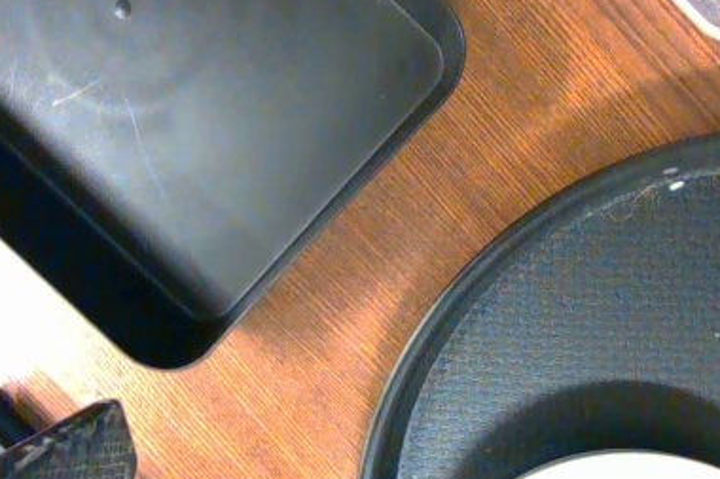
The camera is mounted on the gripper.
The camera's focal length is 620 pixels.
### Suppose you stand behind the camera facing the same way. Which shoulder, left or right, is the black tray @ <188, 40> closer to?
Left.

### Swinging the camera left or right: which one points it more away from the black tray @ <188, 40>?
Right.

